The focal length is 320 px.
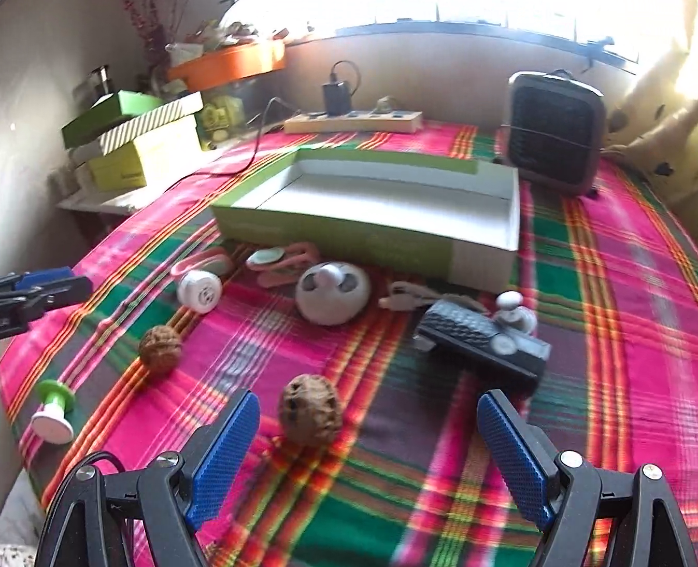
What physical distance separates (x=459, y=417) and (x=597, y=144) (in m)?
0.314

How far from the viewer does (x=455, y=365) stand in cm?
15.3

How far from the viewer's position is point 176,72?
1.848 ft

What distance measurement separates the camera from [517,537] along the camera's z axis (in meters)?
0.085

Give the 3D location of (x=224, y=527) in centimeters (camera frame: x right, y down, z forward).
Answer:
(-5.7, 10.5, 10.2)

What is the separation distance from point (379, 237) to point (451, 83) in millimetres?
541

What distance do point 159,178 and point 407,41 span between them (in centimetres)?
56.3

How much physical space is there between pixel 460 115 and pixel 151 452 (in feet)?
2.315

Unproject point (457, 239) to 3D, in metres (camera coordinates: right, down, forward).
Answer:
(0.063, -0.026, 0.179)

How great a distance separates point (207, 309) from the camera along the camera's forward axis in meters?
0.204

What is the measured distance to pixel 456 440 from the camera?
0.126 m

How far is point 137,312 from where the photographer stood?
0.727 feet

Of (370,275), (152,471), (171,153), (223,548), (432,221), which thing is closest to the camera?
(152,471)

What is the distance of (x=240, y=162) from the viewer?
462 mm

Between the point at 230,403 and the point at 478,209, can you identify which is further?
the point at 478,209

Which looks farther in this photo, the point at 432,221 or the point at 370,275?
the point at 432,221

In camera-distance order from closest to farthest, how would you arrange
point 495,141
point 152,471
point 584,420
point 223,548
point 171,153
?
point 152,471, point 223,548, point 584,420, point 495,141, point 171,153

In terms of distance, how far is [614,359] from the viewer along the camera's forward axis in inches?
5.47

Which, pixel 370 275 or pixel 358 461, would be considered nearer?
pixel 358 461

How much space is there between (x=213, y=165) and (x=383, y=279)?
0.423m

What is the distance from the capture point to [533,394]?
0.445 feet

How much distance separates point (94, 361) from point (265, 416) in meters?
0.163

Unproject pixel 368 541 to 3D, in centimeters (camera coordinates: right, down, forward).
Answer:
(0.6, 10.1, 9.6)
